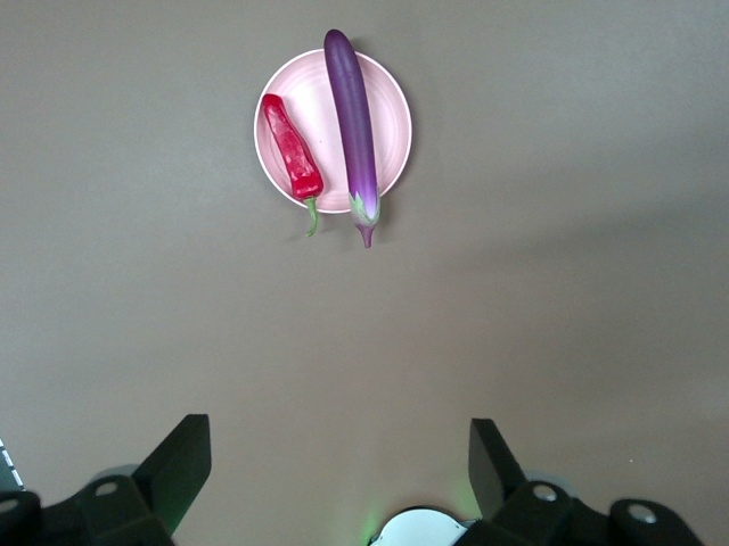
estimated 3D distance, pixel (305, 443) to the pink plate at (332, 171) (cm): 42.1
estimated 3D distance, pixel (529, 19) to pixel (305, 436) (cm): 65.4
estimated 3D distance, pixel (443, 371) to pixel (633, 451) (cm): 32.0
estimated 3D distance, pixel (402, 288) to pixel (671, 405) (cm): 43.5
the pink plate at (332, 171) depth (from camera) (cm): 58.2
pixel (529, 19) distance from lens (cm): 52.9
